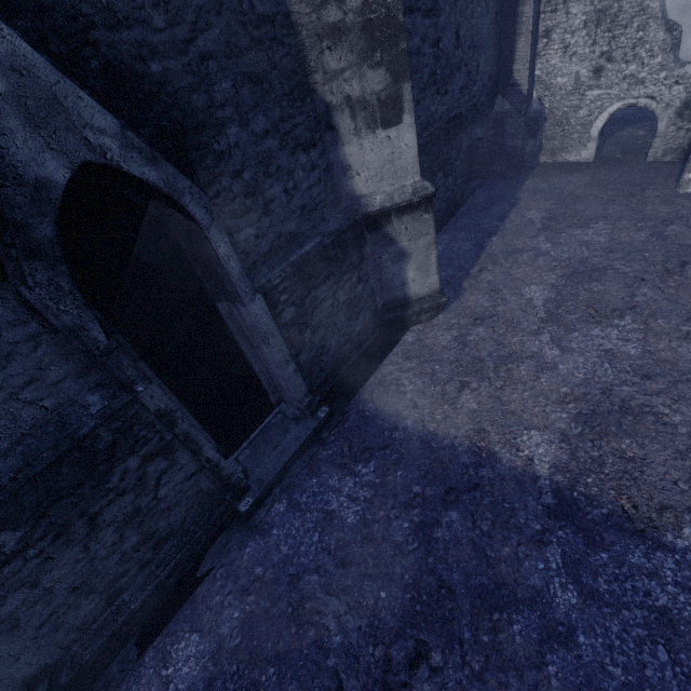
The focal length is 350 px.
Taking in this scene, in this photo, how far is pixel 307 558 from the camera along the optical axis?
4.13 m

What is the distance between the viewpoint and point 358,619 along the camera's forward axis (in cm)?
358

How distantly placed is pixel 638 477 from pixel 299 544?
13.1ft

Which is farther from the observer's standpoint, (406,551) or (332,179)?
(332,179)

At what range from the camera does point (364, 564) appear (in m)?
3.94

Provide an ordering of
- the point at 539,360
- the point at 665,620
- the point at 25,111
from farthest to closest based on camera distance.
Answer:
the point at 539,360 > the point at 665,620 > the point at 25,111

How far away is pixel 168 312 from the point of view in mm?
3990

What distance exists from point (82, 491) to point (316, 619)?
2.69 meters

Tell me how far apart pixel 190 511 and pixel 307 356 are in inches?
97.5

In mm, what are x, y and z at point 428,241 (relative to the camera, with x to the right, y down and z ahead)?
(1394, -1759, 5832)

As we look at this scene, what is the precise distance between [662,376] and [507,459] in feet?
8.13

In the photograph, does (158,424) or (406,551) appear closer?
(158,424)

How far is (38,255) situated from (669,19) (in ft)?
42.5

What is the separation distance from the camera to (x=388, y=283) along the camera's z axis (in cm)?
620

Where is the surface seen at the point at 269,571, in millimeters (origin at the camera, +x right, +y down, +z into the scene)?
(-911, 2706, 4133)

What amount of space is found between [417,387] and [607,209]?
6646mm

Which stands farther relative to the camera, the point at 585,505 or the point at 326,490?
the point at 326,490

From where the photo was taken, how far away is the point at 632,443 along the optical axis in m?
4.16

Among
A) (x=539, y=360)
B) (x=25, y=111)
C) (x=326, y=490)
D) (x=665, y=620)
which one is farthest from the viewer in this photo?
(x=539, y=360)

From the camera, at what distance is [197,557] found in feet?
14.3

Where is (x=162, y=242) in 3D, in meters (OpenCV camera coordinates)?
(-1.98, -1.12, 3.74)

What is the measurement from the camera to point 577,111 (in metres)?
9.61

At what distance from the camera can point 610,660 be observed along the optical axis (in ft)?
9.64
